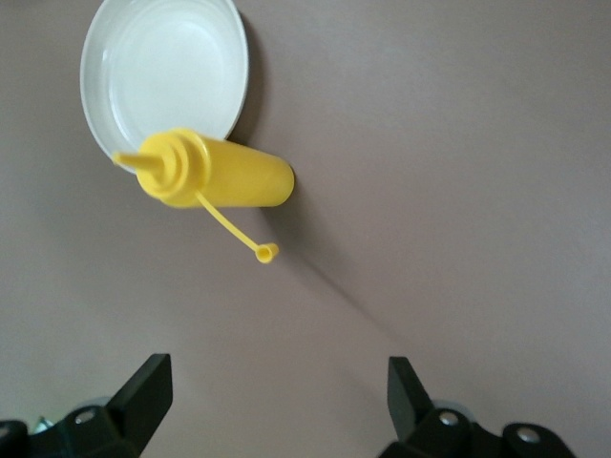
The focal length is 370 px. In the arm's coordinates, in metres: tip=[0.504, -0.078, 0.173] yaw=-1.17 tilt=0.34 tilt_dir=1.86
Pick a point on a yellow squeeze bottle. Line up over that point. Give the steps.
Yellow squeeze bottle: at (185, 169)
Where the gripper would land: (359, 281)
Gap right in the picture ~ -0.068 m
Gap up in the picture ~ 0.092 m
Picture right, in the arm's axes = (cos(yaw), sin(yaw)) = (cos(-1.17), sin(-1.17)) = (0.390, -0.921)
Picture up, in the arm's axes = (-sin(yaw), cos(yaw)) = (0.921, 0.390)
Move = gap right * picture right + gap up * picture up = -0.068 * (0.390, -0.921) + 0.092 * (0.921, 0.390) = (0.058, 0.099) m
New position = tip + move = (0.504, -0.078) + (0.058, 0.099) = (0.562, 0.021) m
Distance to move = sqrt(0.058**2 + 0.099**2) = 0.115 m
Lined up to begin with (within 0.02 m)? 0.115 >= 0.02, so no
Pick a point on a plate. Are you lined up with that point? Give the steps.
Plate: at (164, 62)
Where the gripper would land: (359, 281)
Gap right in the picture ~ -0.197 m
Gap up in the picture ~ 0.215 m
Picture right, in the arm's axes = (cos(yaw), sin(yaw)) = (cos(-1.17), sin(-1.17)) = (0.390, -0.921)
Picture up, in the arm's axes = (-sin(yaw), cos(yaw)) = (0.921, 0.390)
Move = gap right * picture right + gap up * picture up = -0.197 * (0.390, -0.921) + 0.215 * (0.921, 0.390) = (0.121, 0.265) m
New position = tip + move = (0.504, -0.078) + (0.121, 0.265) = (0.625, 0.187) m
Distance to move = sqrt(0.121**2 + 0.265**2) = 0.291 m
Lined up (within 0.02 m)? 0.291 >= 0.02, so no
